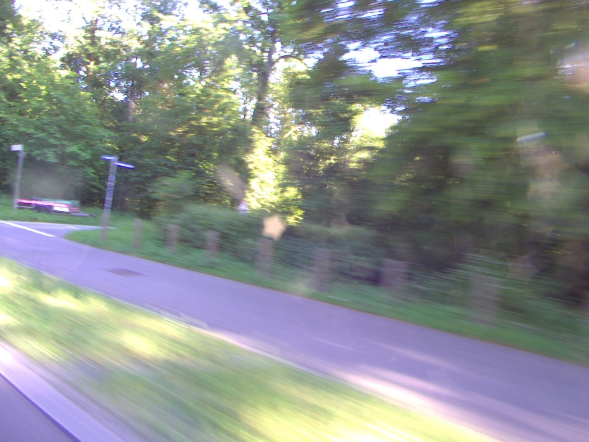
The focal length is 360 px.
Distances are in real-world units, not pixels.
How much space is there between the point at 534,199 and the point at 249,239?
7.07m

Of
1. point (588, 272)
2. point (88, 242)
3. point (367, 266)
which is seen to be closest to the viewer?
point (367, 266)

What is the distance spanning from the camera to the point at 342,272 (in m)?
8.34

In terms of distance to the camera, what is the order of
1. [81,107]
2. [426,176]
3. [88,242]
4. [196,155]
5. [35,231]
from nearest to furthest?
1. [426,176]
2. [88,242]
3. [35,231]
4. [81,107]
5. [196,155]

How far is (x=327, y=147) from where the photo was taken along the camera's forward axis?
9202 mm

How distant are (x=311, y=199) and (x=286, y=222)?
5.13 ft

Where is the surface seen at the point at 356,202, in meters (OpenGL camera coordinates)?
(1.66, 0.46, -9.51)

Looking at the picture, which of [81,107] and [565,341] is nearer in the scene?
[565,341]

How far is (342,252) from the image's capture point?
864cm

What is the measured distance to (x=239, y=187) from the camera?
29.6 metres

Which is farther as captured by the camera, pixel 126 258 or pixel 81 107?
pixel 81 107

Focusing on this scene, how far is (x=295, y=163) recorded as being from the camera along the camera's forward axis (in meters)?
9.97

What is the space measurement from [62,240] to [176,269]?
603cm

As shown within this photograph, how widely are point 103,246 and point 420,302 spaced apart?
31.3 ft

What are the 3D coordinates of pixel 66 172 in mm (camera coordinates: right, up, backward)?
(-16692, 3389, -27900)

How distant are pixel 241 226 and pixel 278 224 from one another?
44.9 inches

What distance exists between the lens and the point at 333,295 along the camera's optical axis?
7180mm

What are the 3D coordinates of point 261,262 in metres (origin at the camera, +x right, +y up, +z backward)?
(-0.76, -0.92, -8.48)

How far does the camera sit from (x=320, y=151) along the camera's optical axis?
10460 millimetres

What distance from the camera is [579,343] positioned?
546 centimetres

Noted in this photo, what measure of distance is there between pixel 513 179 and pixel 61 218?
21222mm

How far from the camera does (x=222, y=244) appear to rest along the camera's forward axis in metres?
10.5

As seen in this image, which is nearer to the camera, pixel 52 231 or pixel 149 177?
pixel 52 231
